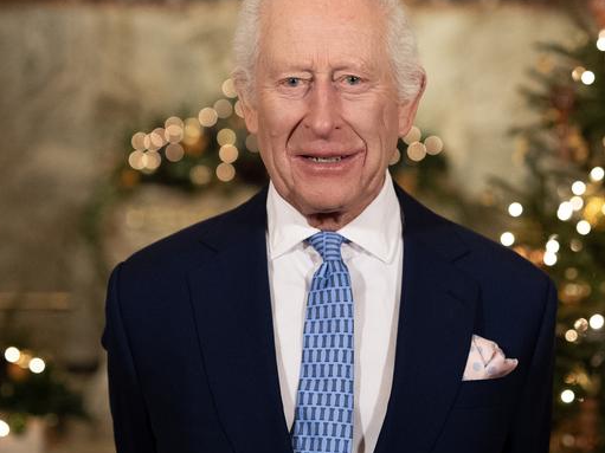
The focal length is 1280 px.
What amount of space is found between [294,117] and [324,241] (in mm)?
223

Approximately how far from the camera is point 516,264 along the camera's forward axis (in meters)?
2.21

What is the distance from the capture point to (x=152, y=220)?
802 cm

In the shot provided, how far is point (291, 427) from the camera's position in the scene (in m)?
2.07

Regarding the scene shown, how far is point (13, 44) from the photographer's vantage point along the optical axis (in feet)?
28.0

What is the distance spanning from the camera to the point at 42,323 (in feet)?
27.7

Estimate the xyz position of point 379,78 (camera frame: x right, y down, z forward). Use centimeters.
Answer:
(12, -24, 206)

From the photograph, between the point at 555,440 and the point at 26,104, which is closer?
the point at 555,440

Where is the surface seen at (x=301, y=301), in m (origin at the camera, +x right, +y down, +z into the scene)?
(0.00, 0.13, 2.15)

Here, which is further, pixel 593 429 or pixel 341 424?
pixel 593 429

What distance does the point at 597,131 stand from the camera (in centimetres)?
439

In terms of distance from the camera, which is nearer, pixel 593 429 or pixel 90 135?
pixel 593 429

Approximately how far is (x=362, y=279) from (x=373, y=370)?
0.16m

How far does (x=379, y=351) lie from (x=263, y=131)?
1.35 feet

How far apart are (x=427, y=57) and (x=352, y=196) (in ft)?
21.8

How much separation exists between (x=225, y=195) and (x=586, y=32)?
11.8 feet

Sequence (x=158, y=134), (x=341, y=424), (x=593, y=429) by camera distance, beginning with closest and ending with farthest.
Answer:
1. (x=341, y=424)
2. (x=593, y=429)
3. (x=158, y=134)

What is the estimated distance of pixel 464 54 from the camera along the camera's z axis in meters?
8.54

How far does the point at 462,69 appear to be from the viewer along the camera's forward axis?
8.56 meters

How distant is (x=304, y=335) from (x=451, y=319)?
0.24 metres

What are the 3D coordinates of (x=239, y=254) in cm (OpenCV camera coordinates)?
(-11, 5, 217)

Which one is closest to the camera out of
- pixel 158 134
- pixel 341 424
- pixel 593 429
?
pixel 341 424

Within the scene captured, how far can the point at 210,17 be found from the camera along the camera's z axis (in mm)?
8693
